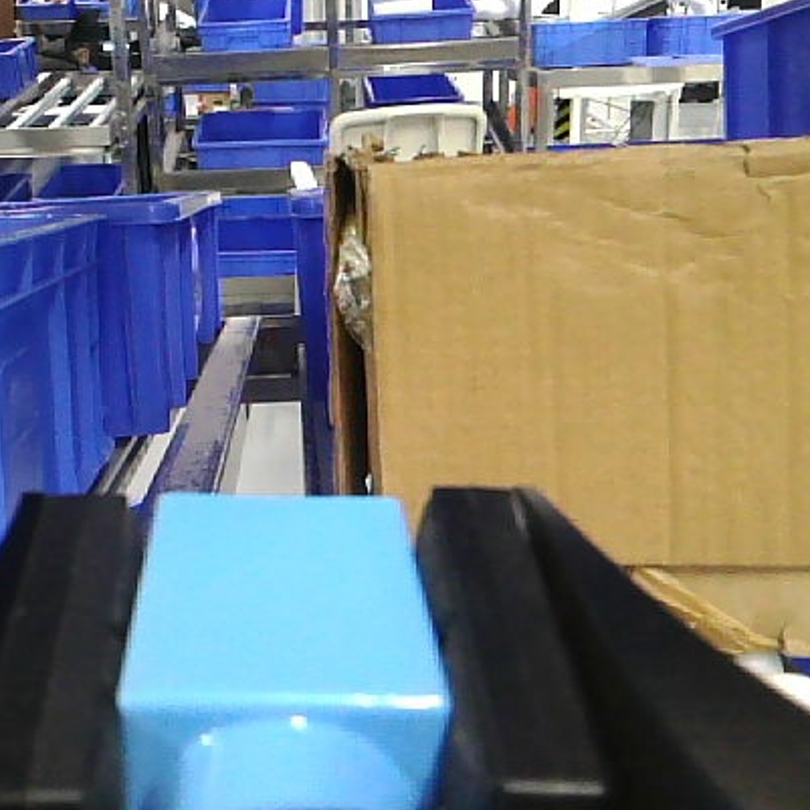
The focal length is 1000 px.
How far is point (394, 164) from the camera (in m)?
0.366
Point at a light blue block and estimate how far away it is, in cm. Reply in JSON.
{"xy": [285, 651], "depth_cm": 8.8}
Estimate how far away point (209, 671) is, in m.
0.085
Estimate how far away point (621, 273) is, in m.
0.359
